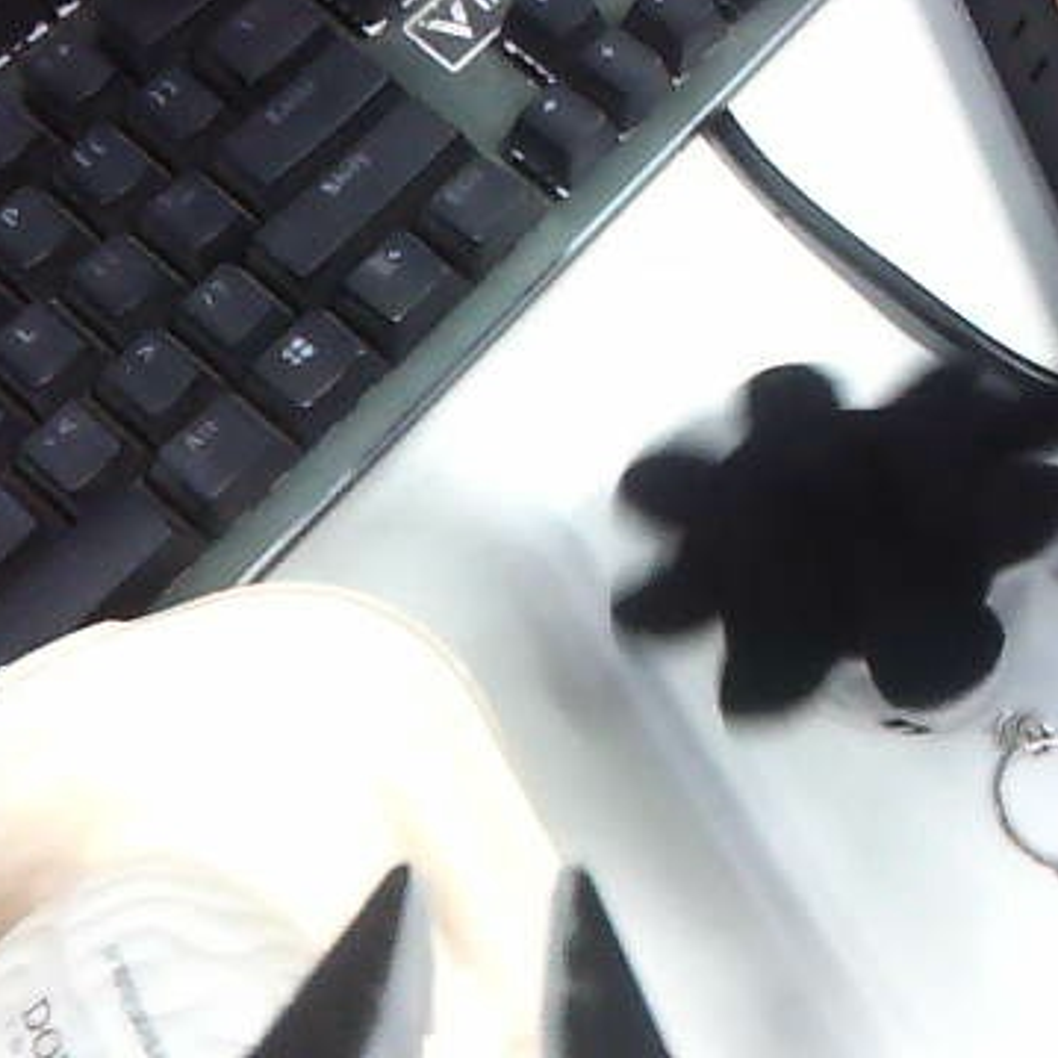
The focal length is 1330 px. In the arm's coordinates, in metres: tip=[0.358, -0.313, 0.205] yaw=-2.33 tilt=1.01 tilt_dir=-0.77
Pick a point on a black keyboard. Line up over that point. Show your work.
Black keyboard: pixel (42, 322)
Spot straight below the gripper: (545, 1007)
Gap right in the image ~ -0.099 m
Gap up in the image ~ 0.112 m
Image right, in the arm's axes = (cos(yaw), sin(yaw)) = (cos(-2.33), sin(-2.33)) = (-0.688, -0.725)
Image up, in the arm's axes = (-sin(yaw), cos(yaw)) = (0.725, -0.688)
Move = gap right * image right + gap up * image up = -0.099 * (-0.688, -0.725) + 0.112 * (0.725, -0.688) = (0.149, -0.005) m
New position = tip + move = (0.358, -0.313) + (0.149, -0.005) = (0.507, -0.318) m
Length of the move = sqrt(0.149**2 + (-0.005)**2) = 0.149 m
Lined up before moving (within 0.02 m)? 0.149 >= 0.02, so no
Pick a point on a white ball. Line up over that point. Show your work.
White ball: pixel (160, 962)
Spot straight below the gripper: (545, 1007)
Gap right in the image ~ -0.057 m
Gap up in the image ~ 0.004 m
Image right, in the arm's axes = (cos(yaw), sin(yaw)) = (cos(-2.33), sin(-2.33)) = (-0.688, -0.725)
Image up, in the arm's axes = (-sin(yaw), cos(yaw)) = (0.725, -0.688)
Move = gap right * image right + gap up * image up = -0.057 * (-0.688, -0.725) + 0.004 * (0.725, -0.688) = (0.042, 0.039) m
New position = tip + move = (0.358, -0.313) + (0.042, 0.039) = (0.400, -0.274) m
Length of the move = sqrt(0.042**2 + 0.039**2) = 0.057 m
Lined up before moving (within 0.02 m)? 0.057 >= 0.02, so no
